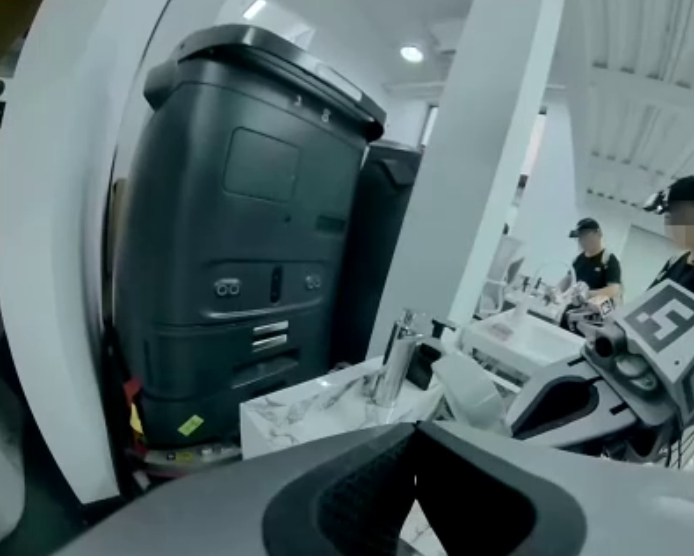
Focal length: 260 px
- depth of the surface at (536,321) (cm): 105.2
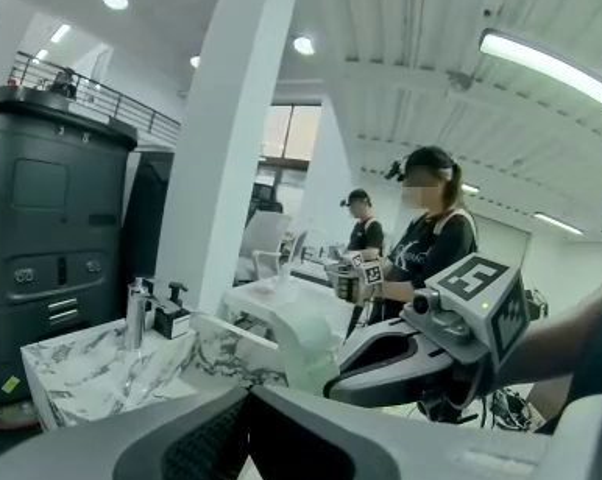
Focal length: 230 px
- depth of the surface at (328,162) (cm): 494.3
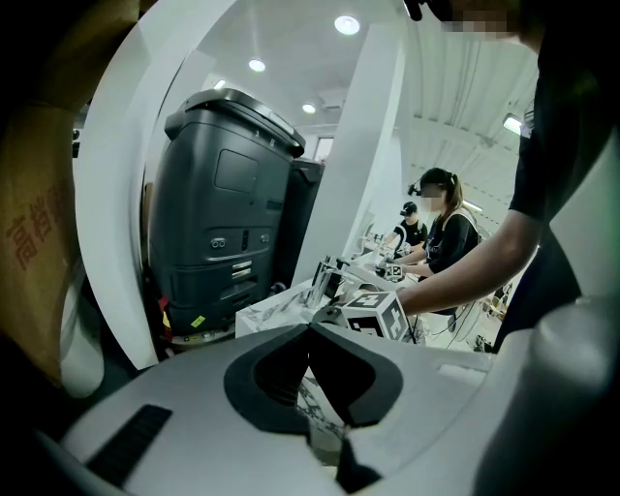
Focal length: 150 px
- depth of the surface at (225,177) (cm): 40.6
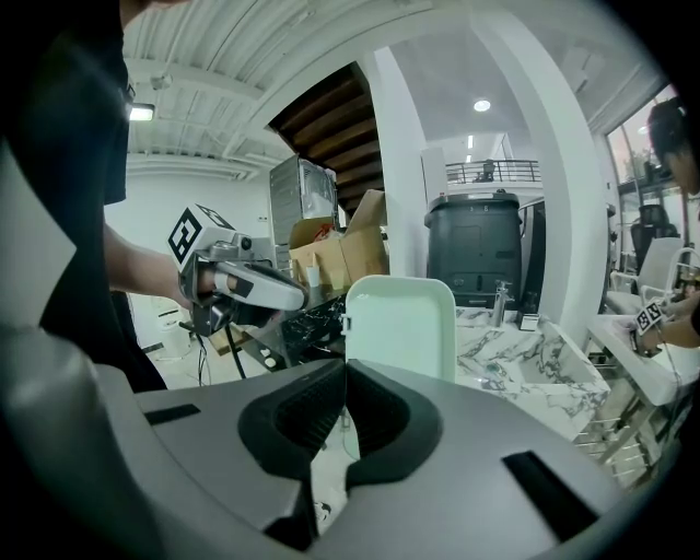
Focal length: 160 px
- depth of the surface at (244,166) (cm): 215.2
